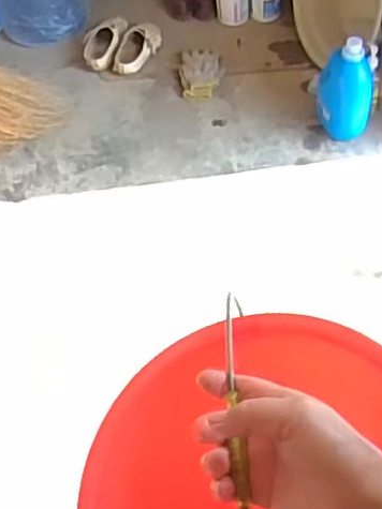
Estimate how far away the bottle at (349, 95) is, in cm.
174.9
